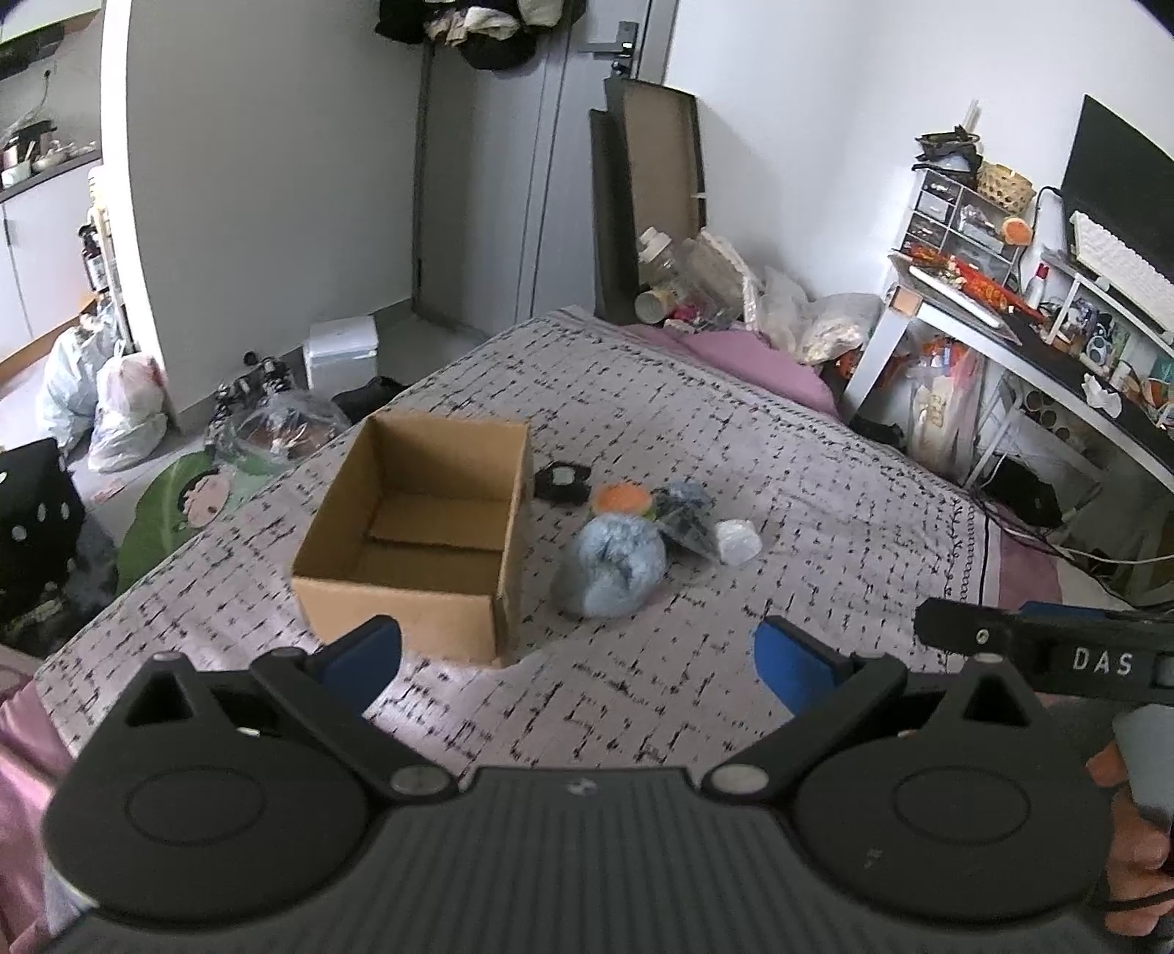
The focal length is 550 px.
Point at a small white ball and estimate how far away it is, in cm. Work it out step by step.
Location: (738, 541)
Edge pixels: (736, 519), (740, 565)
Size in pixels = sqrt((740 - 736)^2 + (565 - 519)^2) = 46 px
Actual size ≈ 4.4 cm
Depth = focal length * actual size / size in pixels = 550 * 4.4 / 46 = 52.6 cm
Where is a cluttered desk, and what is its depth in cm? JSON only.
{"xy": [1023, 328], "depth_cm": 66.0}
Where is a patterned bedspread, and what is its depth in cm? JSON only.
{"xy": [808, 478], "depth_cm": 62.0}
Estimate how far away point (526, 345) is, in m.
0.762
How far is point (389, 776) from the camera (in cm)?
5.9
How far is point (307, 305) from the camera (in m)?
1.389
